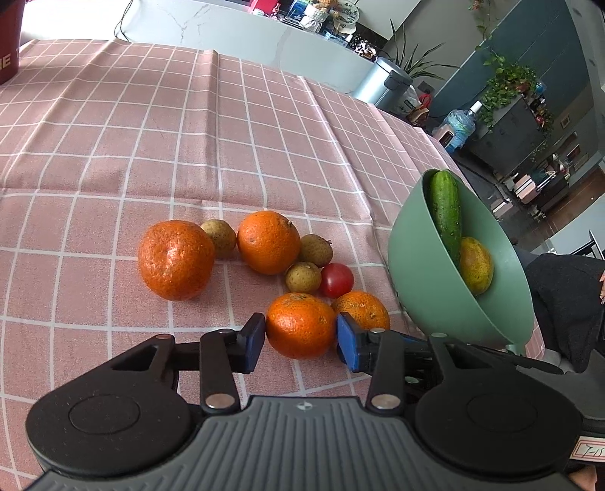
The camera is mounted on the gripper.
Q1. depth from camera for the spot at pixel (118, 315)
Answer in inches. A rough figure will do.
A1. 5

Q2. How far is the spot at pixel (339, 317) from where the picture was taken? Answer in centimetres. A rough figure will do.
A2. 15

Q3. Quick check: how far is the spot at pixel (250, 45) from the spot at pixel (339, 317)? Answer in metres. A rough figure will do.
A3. 1.64

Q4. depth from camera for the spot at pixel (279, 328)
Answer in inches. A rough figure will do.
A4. 6

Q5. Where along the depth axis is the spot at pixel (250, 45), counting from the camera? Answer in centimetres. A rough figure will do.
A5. 124

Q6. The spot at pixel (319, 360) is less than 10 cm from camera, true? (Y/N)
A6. N

